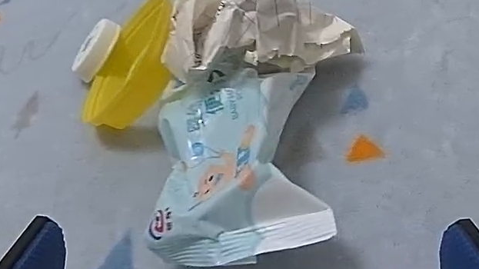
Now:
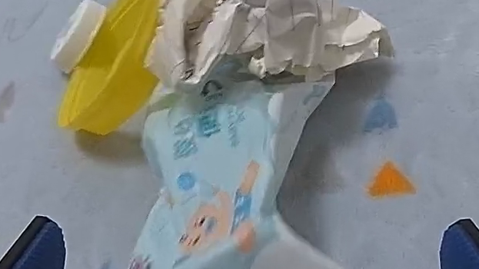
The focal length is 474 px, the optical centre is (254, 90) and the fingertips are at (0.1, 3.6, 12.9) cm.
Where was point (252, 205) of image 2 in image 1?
[251, 154]
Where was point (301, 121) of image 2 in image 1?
[289, 104]
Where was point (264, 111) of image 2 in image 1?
[257, 90]
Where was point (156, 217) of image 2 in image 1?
[172, 182]
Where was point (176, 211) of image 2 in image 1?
[189, 174]
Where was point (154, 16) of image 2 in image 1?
[167, 25]
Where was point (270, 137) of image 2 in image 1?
[263, 107]
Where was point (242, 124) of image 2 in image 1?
[241, 101]
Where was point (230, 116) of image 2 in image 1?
[230, 96]
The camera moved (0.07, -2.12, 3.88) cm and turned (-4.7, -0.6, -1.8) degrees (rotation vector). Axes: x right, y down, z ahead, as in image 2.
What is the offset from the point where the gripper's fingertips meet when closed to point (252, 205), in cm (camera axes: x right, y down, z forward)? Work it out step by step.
Same point in image 1: (251, 154)
Lens distortion: small
Corrected for the turn = (251, 154) rotated by (4.7, 0.6, 1.8) degrees = (255, 115)
Shift in y = 115 − 205 = -90 px
Pixels from centre = 115 − 90 = 25 px
Depth = (focal length × move down − pixels from centre × move ahead) / shift = (474 × (-2.12) − 25 × 3.88) / (-90) = (-1004.88 − 97) / (-90) = -1101.88 / (-90) = 12.2 cm
Right of the camera = (x − centre x) × depth / focal length = (252 − 254) × 12.2 / 474 = -0.1 cm
Down from the camera = (y − centre y) × depth / focal length = (205 − 90) × 12.2 / 474 = 3.0 cm
Offset = (right, down, depth) − fingertips = (-0.1, 3.0, 12.2) − (0.1, 3.6, 12.9) = (-0.2, -0.6, -0.7) cm
Would closing now pinch that exact spot? yes
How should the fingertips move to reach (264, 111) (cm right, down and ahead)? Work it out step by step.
Same point in image 1: (257, 90)
Lens distortion: small
Corrected for the turn = (257, 90) rotated by (4.7, 0.6, 1.8) degrees = (263, 51)
Shift in y = 51 − 111 = -60 px
Pixels from centre = 51 − 90 = -39 px
Depth = (focal length × move down − pixels from centre × move ahead) / shift = (474 × (-2.12) − (-39) × 3.88) / (-60) = (-1004.88 − (-151.32)) / (-60) = -853.56 / (-60) = 14.2 cm
Right of the camera = (x − centre x) × depth / focal length = (264 − 254) × 14.2 / 474 = 0.3 cm
Down from the camera = (y − centre y) × depth / focal length = (111 − 90) × 14.2 / 474 = 0.6 cm
Offset = (right, down, depth) − fingertips = (0.3, 0.6, 14.2) − (0.1, 3.6, 12.9) = (0.2, -3.0, 1.3) cm
Would closing now pinch that exact spot? no
